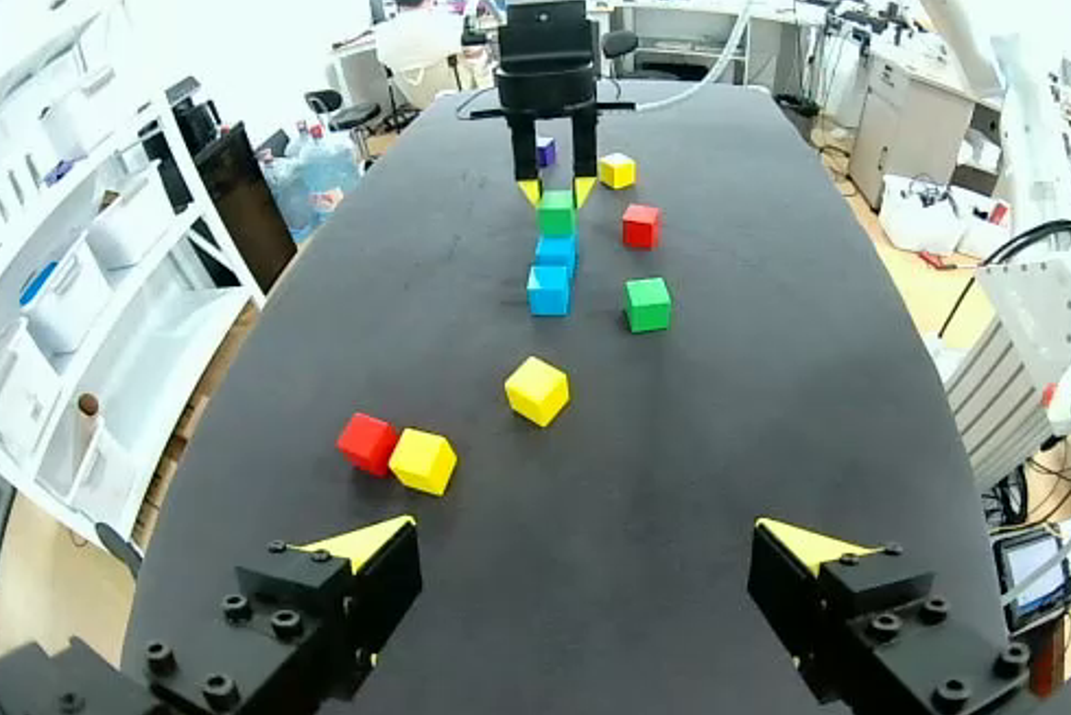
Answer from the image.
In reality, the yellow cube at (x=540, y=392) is 40 millimeters wide.
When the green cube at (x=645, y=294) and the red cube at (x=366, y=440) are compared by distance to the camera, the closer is the red cube.
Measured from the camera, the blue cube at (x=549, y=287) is 370 millimeters away.
